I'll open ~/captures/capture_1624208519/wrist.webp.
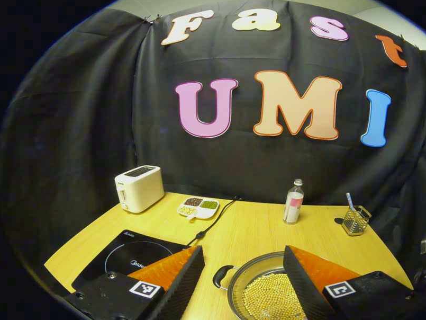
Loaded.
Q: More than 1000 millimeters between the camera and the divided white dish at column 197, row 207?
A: nope
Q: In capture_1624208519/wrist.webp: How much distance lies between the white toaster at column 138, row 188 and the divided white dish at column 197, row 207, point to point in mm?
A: Estimated: 255 millimeters.
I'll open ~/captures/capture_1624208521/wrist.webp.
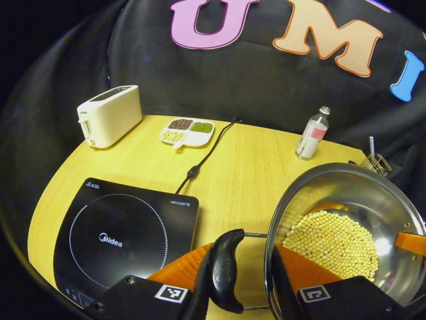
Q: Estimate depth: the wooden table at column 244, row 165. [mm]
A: That's 418 millimeters.
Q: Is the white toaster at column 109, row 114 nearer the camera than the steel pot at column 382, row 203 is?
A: nope
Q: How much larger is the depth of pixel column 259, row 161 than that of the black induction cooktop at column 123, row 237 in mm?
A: That's about 228 millimeters.
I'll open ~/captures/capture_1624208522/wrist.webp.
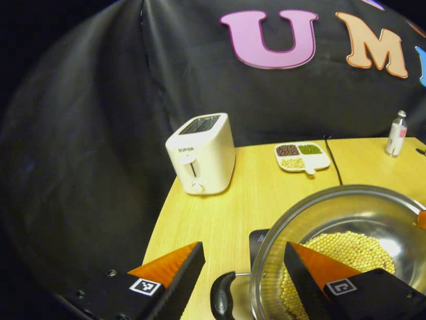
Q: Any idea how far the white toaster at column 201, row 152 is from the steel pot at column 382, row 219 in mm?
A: Looks like 348 millimeters.
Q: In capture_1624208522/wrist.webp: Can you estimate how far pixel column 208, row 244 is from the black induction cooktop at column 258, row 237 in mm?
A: approx 106 millimeters
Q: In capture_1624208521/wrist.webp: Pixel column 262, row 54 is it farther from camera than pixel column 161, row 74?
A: nope
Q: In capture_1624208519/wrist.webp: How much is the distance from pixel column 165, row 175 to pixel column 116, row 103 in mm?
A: I'd say 517 millimeters.
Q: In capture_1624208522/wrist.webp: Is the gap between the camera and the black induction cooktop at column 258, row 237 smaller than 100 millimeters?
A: nope
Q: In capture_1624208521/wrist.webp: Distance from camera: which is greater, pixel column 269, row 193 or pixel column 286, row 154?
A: Pixel column 286, row 154, I'd say.
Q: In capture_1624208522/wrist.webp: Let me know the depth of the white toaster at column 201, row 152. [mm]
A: The white toaster at column 201, row 152 sits about 339 millimeters away.
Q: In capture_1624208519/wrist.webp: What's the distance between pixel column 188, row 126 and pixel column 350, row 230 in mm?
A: ~808 millimeters
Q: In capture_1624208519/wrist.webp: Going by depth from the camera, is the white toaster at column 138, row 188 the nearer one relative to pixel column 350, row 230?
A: nope
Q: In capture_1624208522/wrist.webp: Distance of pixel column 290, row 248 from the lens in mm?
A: That's 114 millimeters.
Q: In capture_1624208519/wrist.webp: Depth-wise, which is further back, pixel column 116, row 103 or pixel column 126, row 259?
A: Pixel column 116, row 103 is deeper.
